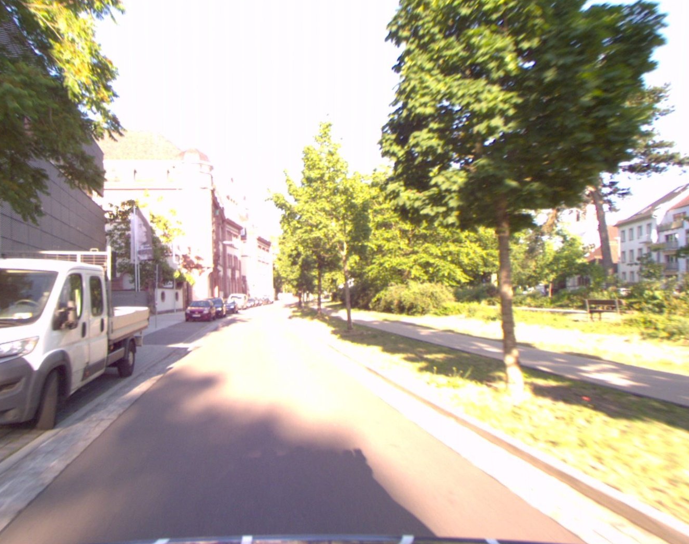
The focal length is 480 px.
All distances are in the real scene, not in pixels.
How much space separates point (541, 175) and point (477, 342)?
966 centimetres

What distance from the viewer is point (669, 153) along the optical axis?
4454 centimetres

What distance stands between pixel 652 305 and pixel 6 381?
119 feet

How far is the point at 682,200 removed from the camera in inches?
3017

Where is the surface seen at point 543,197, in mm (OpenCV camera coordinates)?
(2342, -903, 6608)

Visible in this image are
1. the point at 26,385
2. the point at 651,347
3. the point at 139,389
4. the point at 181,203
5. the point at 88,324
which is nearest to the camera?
the point at 26,385

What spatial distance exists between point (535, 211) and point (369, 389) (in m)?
4.18

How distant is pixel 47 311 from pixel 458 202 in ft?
17.5

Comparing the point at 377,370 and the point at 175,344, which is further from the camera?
the point at 175,344

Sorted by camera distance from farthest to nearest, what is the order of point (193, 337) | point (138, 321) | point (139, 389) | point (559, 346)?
point (193, 337) → point (559, 346) → point (138, 321) → point (139, 389)

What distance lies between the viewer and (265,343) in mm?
16560

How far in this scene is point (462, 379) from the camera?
9.70 metres

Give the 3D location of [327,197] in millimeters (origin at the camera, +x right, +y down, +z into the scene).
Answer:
(-825, -2656, 17454)

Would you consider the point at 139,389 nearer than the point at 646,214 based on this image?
Yes

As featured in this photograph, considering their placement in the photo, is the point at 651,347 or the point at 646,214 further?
the point at 646,214

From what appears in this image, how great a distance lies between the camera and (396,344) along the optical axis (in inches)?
618

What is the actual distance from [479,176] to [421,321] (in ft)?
66.2

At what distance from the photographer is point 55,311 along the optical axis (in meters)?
5.38

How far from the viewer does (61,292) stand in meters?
5.70

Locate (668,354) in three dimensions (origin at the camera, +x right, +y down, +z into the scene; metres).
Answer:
(6.68, 1.83, 11.75)

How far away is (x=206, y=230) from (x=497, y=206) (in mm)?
53638

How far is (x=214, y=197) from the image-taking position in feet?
193

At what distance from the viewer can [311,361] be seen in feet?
40.7
